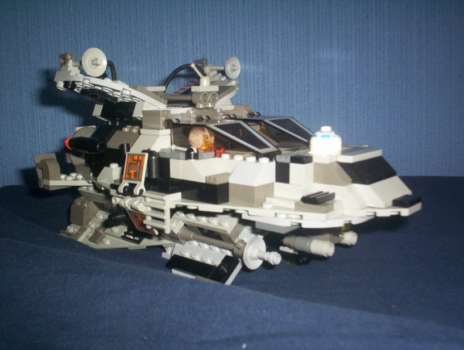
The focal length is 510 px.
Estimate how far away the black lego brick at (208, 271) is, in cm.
27.0
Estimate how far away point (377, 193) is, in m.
0.239
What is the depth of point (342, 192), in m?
0.233
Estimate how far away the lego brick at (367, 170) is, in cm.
24.8
